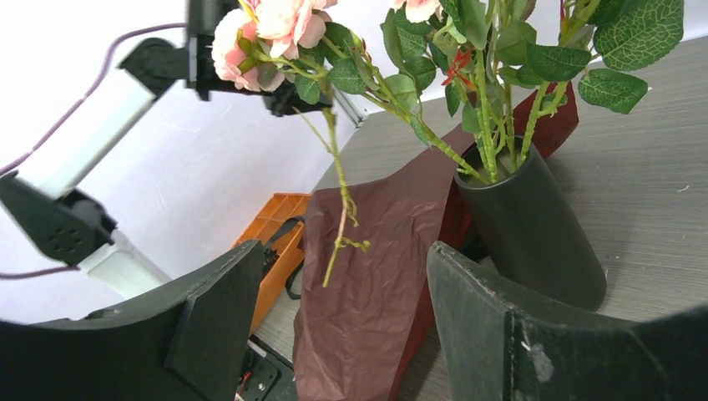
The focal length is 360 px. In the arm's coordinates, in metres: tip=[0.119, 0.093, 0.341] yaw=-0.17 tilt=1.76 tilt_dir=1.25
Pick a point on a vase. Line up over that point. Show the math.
Vase: pixel (534, 238)
Where the gripper would land: below the picture
Error right in the picture ≈ 0.071 m
Error up in the picture ≈ 0.128 m
Picture right, in the arm's axes = (cos(yaw), sin(yaw)) = (cos(-0.17), sin(-0.17)) = (0.986, -0.169)
Picture up, in the arm's axes = (-sin(yaw), cos(yaw)) = (0.169, 0.986)
Move = error right × picture right + error up × picture up = 0.071 × (0.986, -0.169) + 0.128 × (0.169, 0.986) = (0.092, 0.114) m
New position = tip + move = (0.119, 0.093) + (0.092, 0.114) = (0.211, 0.207) m
Length of the move = √(0.092² + 0.114²) = 0.146 m
Lined up before the move (within 0.02 m)? 0.146 ≥ 0.02, so no
